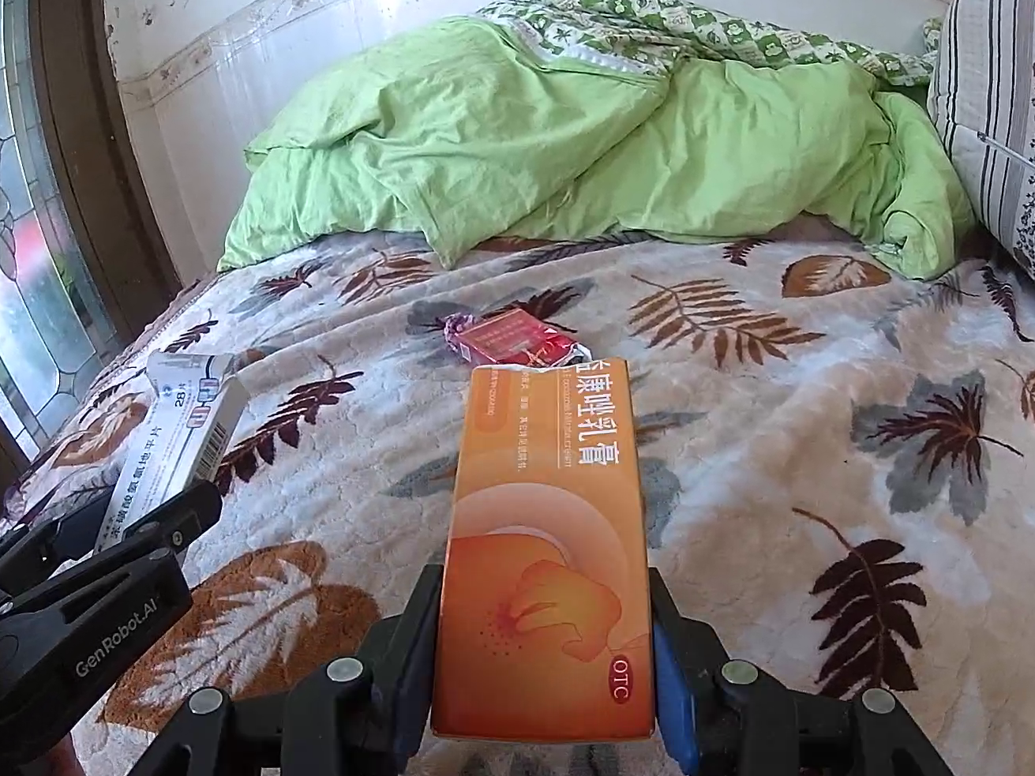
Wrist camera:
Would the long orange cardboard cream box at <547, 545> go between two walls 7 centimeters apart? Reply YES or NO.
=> YES.
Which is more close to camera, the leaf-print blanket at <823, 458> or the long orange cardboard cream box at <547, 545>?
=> long orange cardboard cream box
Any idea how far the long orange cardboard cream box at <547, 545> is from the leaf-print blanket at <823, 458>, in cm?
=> 19.8
